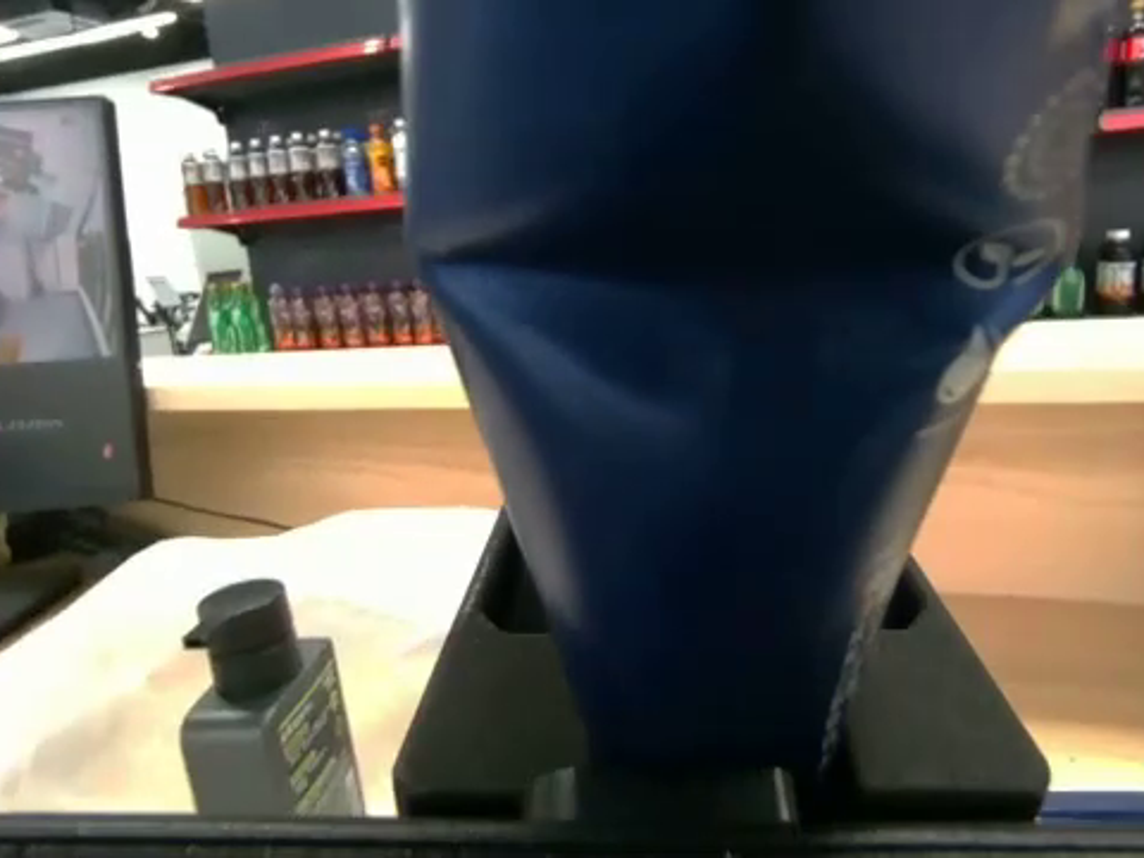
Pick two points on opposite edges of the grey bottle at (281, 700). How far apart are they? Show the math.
True span ≈ 5.8 cm
Opposite edges: (184, 718), (341, 690)
Apparent span = √((341 - 184)² + (718 - 690)²) = 159 px
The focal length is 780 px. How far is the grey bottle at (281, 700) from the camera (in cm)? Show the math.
Distance from the camera = focal length × true span / apparent span = 780 × 5.8 / 159 = 28.5 cm
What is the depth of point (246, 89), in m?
2.038
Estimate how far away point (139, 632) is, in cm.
29.7
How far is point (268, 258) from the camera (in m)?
2.217
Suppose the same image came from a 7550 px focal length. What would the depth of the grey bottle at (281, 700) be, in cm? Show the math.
Distance from the camera = focal length × true span / apparent span = 7550 × 5.8 / 159 = 275.4 cm
